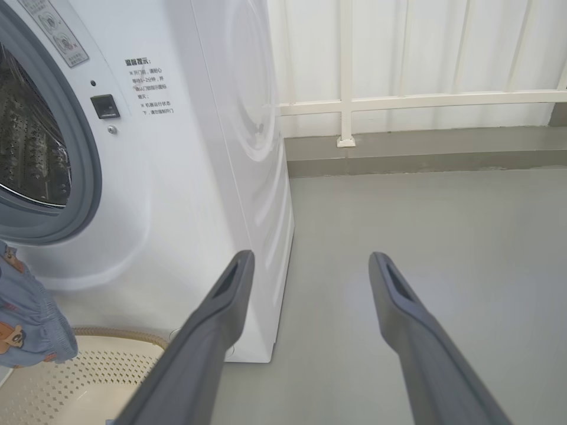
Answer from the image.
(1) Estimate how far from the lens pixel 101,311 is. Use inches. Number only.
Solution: 18.2
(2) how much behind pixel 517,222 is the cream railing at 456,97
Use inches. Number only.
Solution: 8.8
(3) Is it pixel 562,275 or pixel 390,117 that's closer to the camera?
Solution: pixel 562,275
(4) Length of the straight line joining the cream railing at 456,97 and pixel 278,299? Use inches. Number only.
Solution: 35.9
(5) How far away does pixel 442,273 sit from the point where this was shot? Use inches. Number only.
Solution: 25.1
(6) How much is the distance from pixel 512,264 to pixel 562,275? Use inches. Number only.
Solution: 3.7
